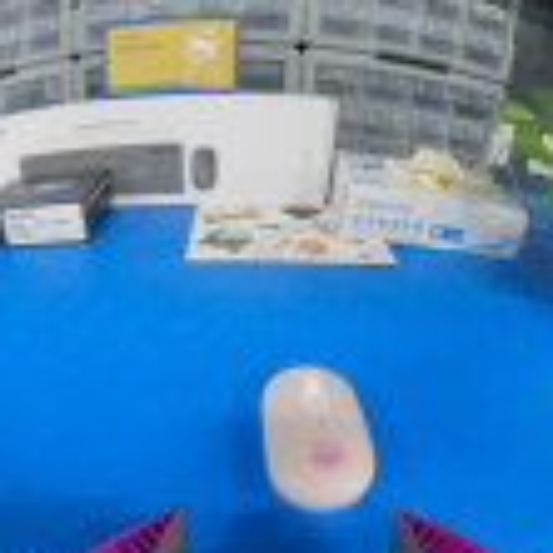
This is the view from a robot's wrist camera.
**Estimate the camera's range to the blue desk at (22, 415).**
Roughly 0.249 m.

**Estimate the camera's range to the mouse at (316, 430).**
Roughly 0.222 m.

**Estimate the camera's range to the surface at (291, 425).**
Roughly 0.228 m.

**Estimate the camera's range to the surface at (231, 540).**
Roughly 0.192 m.

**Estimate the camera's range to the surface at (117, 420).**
Roughly 0.255 m.

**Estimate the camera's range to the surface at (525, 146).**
Roughly 0.311 m.

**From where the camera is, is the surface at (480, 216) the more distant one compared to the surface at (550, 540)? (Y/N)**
Y.

